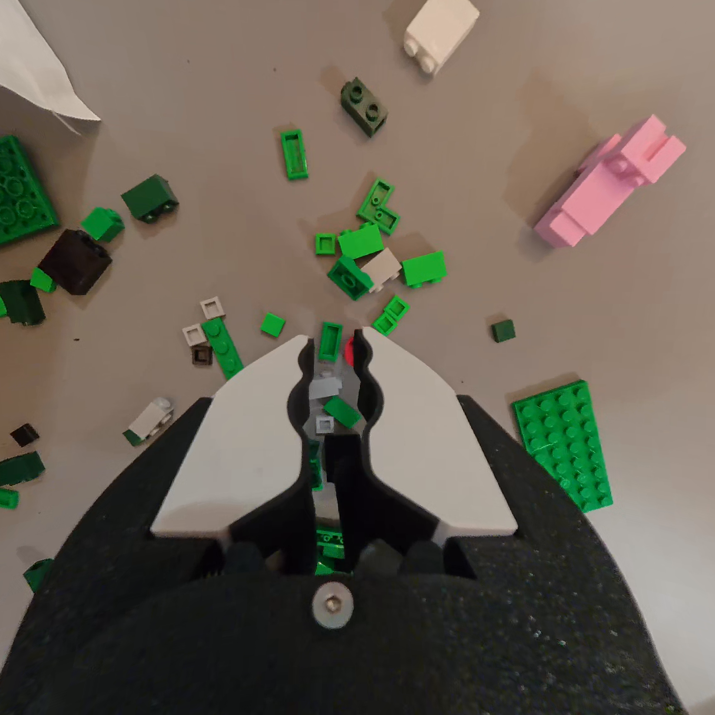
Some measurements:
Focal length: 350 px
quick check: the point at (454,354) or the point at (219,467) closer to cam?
Looks like the point at (219,467).
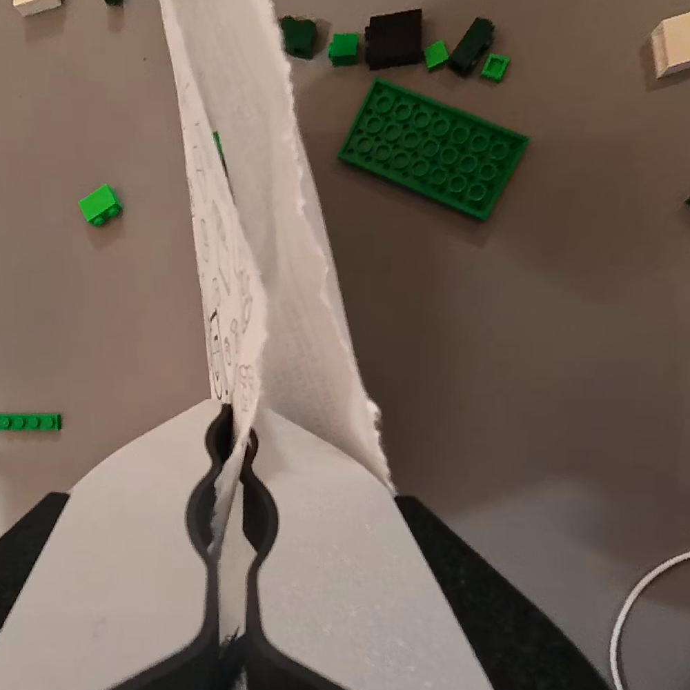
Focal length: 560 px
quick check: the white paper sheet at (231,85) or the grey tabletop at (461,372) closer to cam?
Looks like the white paper sheet.
